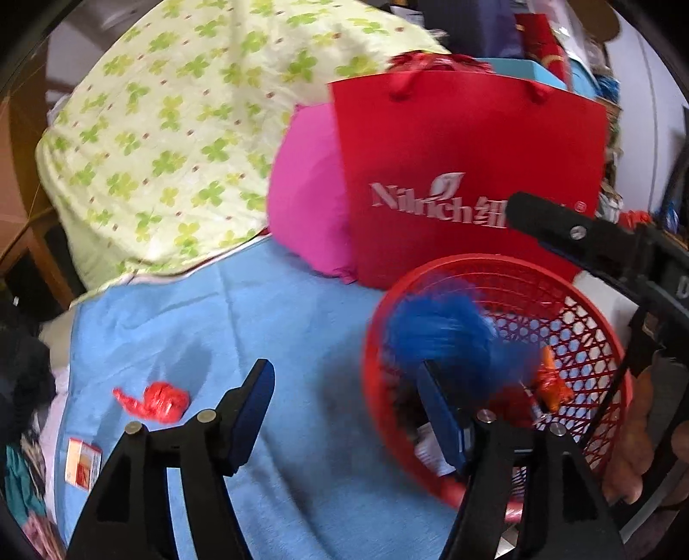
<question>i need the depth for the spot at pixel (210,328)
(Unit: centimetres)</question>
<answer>Approximately 44.2 centimetres.</answer>
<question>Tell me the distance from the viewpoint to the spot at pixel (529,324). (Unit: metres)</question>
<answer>Approximately 0.247 metres.</answer>
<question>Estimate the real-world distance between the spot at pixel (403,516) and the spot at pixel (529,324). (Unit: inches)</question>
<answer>Approximately 9.7 inches.</answer>
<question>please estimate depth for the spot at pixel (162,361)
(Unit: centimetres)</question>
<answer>Approximately 39.5 centimetres.</answer>
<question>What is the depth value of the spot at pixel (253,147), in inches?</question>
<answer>Approximately 30.3 inches.</answer>
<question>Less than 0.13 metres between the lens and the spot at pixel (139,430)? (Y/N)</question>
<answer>Y.</answer>
